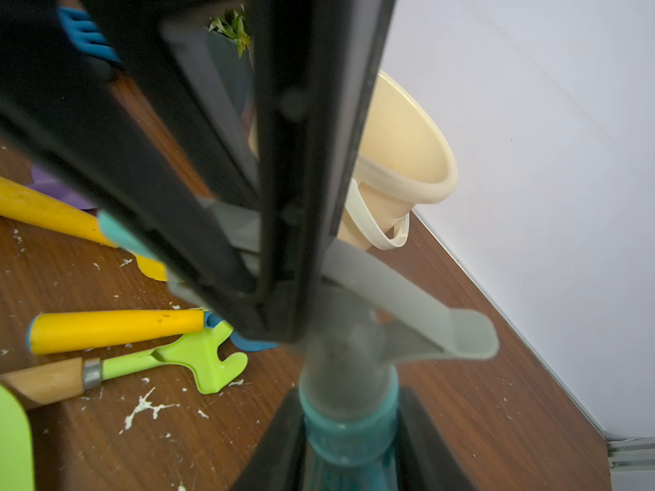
Checking: how far is the lime-green rake seen at (204,357) from my camera right now?
A. 45cm B. 24cm C. 13cm
B. 24cm
Tell me the distance from the viewpoint to the spot at pixel (393,476).
A. 14cm B. 4cm C. 8cm
C. 8cm
How far into the scene is the spot at pixel (178,430), counting from the camera?
A. 22cm B. 40cm
A. 22cm
Which of the spot at pixel (283,393) or the spot at pixel (145,312) is the shorter distance from the camera?
A. the spot at pixel (283,393) B. the spot at pixel (145,312)
B. the spot at pixel (145,312)
I'm trying to figure out if the spot at pixel (551,363) or the spot at pixel (85,214) is closer to the camera. Which?
A. the spot at pixel (85,214) B. the spot at pixel (551,363)
A. the spot at pixel (85,214)
